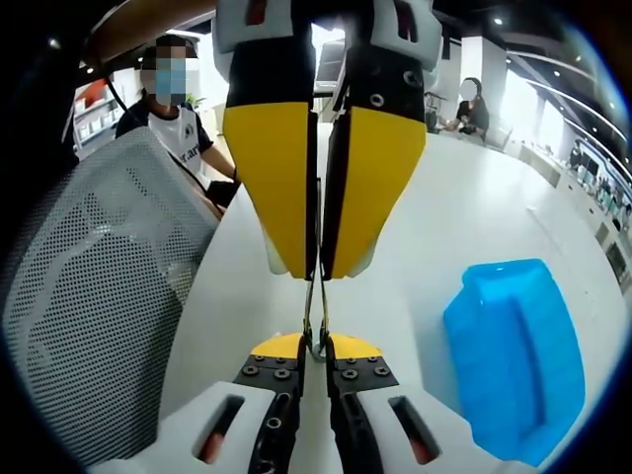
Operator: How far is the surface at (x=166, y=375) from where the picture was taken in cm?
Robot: That's 10.2 centimetres.
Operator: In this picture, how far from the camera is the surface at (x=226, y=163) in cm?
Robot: It's roughly 72.6 centimetres from the lens.
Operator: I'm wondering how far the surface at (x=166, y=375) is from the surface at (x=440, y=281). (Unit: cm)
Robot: About 24.8 centimetres.
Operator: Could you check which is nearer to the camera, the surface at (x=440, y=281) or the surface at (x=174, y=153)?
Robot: The nearer one is the surface at (x=440, y=281).
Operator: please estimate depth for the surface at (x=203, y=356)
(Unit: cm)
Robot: 12.0 centimetres, roughly.
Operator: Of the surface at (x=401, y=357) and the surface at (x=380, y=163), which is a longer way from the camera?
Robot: I'd go with the surface at (x=401, y=357).
